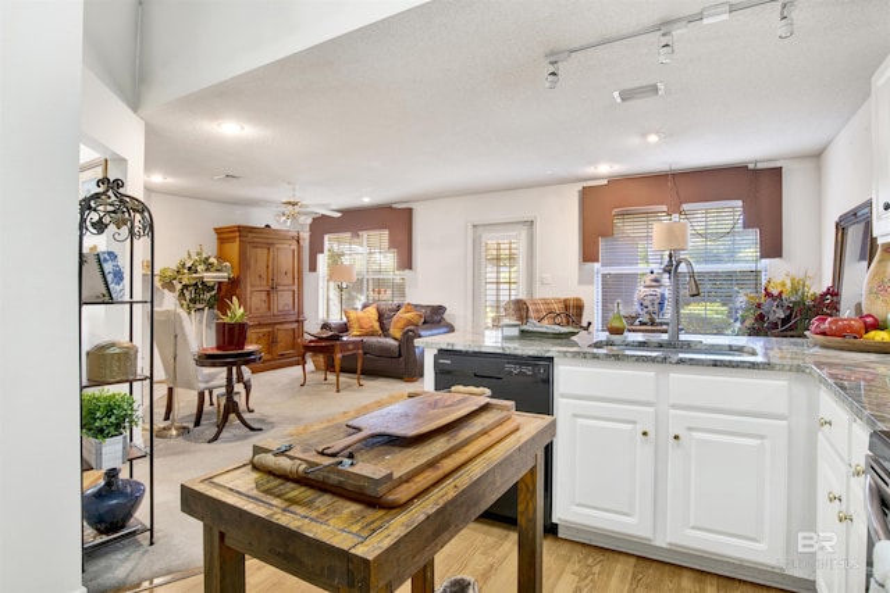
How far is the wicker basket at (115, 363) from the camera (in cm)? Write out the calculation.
Edge pixels: (85, 362), (137, 362)
Physical size ~ 22.5 cm
Size in the image = 137 - 85 = 52 px
Focal length ~ 480 px
Depth = focal length * physical size / size in the image = 480 * 22.5 / 52 = 207.7 cm
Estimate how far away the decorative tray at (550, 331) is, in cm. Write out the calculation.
Edge pixels: (520, 329), (578, 333)
Physical size ~ 32.8 cm
Size in the image = sqrt((578 - 520)**2 + (333 - 329)**2) = 58 px
Depth = focal length * physical size / size in the image = 480 * 32.8 / 58 = 271.4 cm
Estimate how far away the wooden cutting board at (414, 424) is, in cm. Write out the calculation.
Edge pixels: (317, 451), (485, 396)
Physical size ~ 39.8 cm
Size in the image = sqrt((485 - 317)**2 + (451 - 396)**2) = 177 px
Depth = focal length * physical size / size in the image = 480 * 39.8 / 177 = 107.9 cm
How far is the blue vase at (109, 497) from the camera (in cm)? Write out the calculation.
Edge pixels: (130, 478), (97, 533)
Physical size ~ 29.0 cm
Size in the image = sqrt((130 - 97)**2 + (533 - 478)**2) = 64 px
Depth = focal length * physical size / size in the image = 480 * 29.0 / 64 = 217.5 cm
